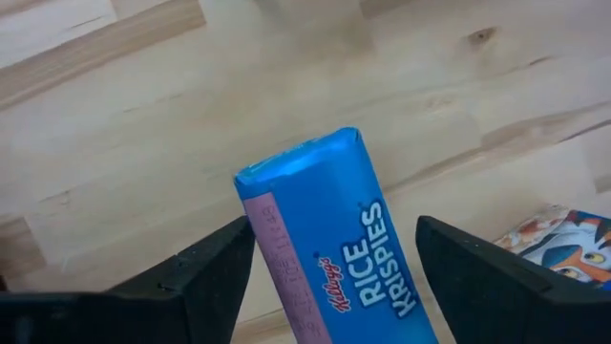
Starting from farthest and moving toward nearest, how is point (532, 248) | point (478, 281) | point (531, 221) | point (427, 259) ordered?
point (531, 221) > point (532, 248) > point (427, 259) > point (478, 281)

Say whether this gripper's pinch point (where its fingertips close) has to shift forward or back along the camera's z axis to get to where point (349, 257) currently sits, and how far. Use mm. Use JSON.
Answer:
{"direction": "back", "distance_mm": 25}

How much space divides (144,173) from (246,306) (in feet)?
0.378

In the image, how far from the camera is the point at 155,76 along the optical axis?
0.199 m

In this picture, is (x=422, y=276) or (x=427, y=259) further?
(x=422, y=276)

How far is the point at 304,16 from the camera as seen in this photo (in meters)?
0.196

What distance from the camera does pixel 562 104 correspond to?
20.6 cm

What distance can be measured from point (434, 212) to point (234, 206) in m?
0.137

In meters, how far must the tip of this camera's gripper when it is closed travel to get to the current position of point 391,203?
0.112

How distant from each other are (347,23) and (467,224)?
15.7 cm

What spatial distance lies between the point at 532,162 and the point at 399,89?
0.105 metres

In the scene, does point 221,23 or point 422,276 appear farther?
point 422,276

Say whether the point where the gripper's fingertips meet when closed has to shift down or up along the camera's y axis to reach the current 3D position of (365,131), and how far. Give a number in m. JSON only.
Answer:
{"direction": "up", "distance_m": 0.048}

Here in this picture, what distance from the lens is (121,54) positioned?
19.7 centimetres

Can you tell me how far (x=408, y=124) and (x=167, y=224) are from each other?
176 mm

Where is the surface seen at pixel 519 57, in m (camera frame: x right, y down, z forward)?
(0.139, -0.077, 0.202)

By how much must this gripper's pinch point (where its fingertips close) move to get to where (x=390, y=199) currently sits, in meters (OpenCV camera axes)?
(0.046, -0.002, 0.101)

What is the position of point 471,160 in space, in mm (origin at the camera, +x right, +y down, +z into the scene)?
(111, -10, 209)

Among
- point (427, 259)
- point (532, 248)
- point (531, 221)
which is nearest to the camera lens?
point (427, 259)

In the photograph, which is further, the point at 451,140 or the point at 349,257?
the point at 451,140

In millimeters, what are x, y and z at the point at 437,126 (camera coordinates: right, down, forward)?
(86, -32, 206)

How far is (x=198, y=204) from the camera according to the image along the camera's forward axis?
8.23 inches

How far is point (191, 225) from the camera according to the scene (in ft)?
0.691

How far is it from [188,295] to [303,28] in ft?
0.594

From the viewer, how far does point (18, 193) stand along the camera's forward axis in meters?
0.206

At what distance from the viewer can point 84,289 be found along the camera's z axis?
21.5cm

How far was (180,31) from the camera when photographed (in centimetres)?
19.6
